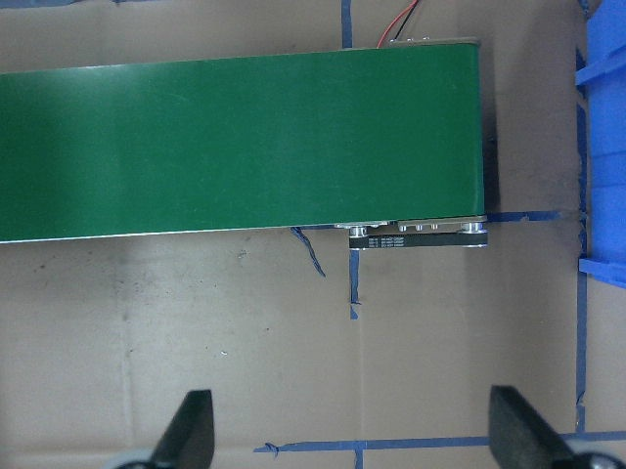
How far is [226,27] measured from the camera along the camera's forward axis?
463mm

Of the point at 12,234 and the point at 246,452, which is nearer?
the point at 12,234

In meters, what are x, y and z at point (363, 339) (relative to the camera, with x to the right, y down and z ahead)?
(0.051, 0.111, 0.482)

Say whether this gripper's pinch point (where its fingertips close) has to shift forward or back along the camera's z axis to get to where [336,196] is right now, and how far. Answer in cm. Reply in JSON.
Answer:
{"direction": "forward", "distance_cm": 24.4}

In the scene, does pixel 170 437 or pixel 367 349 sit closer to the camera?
pixel 170 437

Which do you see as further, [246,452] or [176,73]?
[246,452]

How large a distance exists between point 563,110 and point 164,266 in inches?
17.46

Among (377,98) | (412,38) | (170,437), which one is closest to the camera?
(170,437)

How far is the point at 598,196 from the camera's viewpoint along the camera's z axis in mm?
455

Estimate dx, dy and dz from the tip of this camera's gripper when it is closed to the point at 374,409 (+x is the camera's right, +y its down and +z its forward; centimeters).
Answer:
(5.1, 13.0, 32.6)

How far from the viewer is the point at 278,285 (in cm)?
48.0

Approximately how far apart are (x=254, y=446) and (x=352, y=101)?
371mm

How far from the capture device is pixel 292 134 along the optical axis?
0.402m

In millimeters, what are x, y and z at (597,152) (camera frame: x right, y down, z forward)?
(282, -82, 453)

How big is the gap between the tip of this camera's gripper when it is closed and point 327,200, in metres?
0.259

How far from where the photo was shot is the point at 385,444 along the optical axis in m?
0.488

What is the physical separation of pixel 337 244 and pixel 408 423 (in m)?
0.207

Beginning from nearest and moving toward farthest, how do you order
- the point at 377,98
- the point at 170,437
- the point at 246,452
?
the point at 170,437 → the point at 377,98 → the point at 246,452

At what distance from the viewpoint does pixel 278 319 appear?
482mm

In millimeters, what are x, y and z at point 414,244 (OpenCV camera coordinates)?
(90, 9, 415)

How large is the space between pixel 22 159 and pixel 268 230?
234 mm

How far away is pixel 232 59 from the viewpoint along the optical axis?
1.300ft

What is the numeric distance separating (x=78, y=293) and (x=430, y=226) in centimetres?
37.0

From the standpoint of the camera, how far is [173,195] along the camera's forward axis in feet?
1.331

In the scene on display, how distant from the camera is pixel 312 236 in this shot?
18.76 inches

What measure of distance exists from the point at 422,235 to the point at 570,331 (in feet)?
0.693

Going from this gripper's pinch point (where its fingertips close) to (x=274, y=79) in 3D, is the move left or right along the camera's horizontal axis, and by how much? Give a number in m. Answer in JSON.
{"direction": "left", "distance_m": 0.047}
